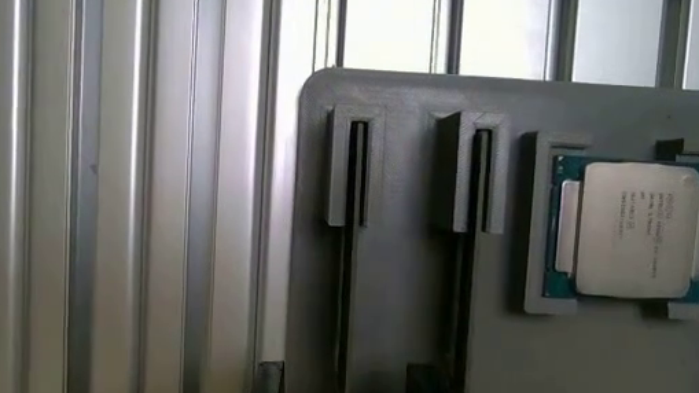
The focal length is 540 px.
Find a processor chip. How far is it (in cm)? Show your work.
Location: (637, 223)
Edges: (632, 296), (643, 163)
Span in the image = √((643 − 632)² + (296 − 163)²) = 133 px
Actual span ≈ 4.2 cm
Depth = focal length × actual span / span in the image = 540 × 4.2 / 133 = 17.1 cm
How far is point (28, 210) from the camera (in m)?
0.182
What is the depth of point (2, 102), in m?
0.179
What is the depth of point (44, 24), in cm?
17.8
